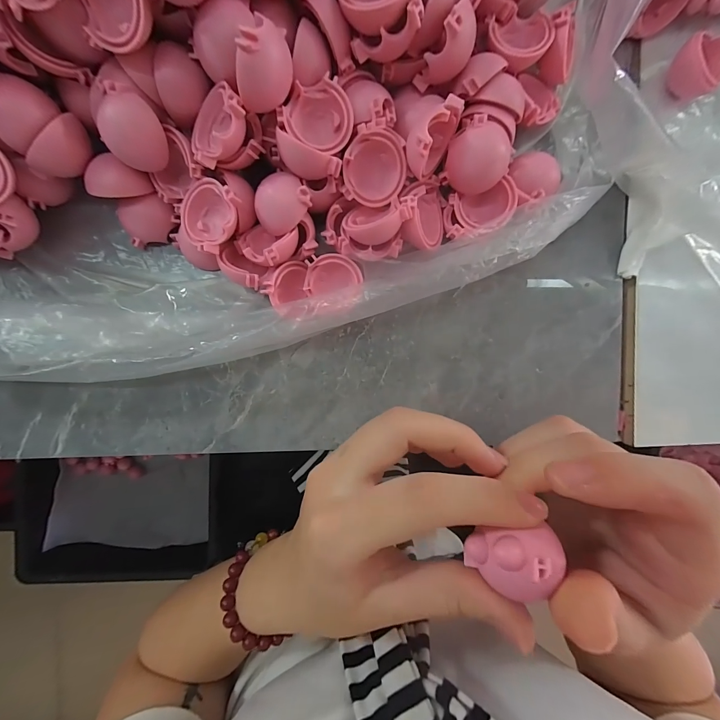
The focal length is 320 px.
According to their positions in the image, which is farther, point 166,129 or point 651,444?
point 651,444

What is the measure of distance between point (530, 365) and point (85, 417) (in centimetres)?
25.4

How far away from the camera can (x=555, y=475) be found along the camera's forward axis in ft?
0.321

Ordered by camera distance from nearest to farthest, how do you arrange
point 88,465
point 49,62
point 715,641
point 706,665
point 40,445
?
point 49,62, point 40,445, point 706,665, point 88,465, point 715,641

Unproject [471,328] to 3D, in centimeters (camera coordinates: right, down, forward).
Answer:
(6.5, -1.9, 18.8)

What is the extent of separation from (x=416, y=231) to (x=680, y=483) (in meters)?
0.130

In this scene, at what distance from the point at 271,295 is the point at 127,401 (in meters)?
0.102

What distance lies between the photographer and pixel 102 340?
0.155m

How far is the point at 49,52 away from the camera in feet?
0.430

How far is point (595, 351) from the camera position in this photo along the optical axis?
0.630 ft

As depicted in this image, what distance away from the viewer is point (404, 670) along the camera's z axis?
0.535 feet

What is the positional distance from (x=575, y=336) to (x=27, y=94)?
0.947ft

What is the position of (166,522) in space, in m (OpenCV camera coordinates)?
(-0.492, 0.413, 0.821)

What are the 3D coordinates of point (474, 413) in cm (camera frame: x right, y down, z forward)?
(6.7, 3.2, 19.0)

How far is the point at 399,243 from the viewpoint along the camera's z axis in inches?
6.18

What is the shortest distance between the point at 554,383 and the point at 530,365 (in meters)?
0.018

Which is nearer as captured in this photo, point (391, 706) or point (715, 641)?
point (391, 706)

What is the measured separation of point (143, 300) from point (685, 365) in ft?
1.041

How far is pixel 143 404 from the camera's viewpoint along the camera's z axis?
179mm

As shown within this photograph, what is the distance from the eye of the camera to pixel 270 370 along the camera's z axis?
0.182 m

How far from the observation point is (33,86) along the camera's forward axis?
0.450ft

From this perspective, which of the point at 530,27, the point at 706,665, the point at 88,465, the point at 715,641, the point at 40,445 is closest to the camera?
the point at 530,27

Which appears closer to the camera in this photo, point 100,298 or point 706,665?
point 100,298
